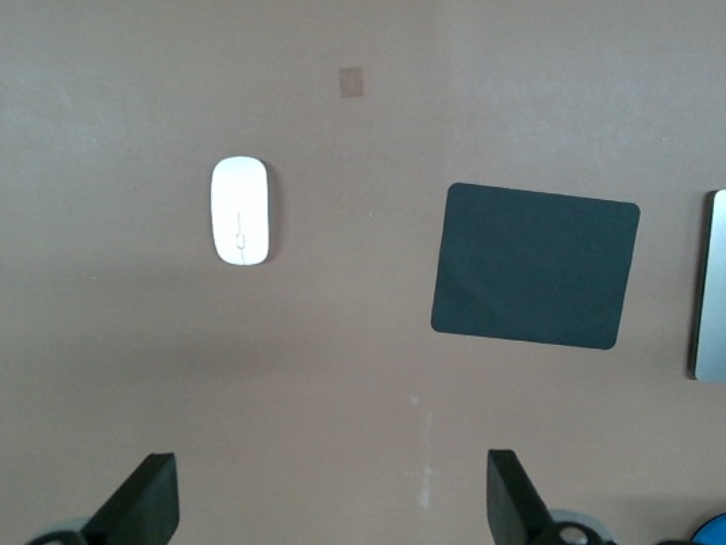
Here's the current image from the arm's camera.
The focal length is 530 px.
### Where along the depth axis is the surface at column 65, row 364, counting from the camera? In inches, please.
About 22.9 inches.

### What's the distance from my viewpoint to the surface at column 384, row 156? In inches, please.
About 21.3 inches.

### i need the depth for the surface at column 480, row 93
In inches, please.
About 20.8 inches.

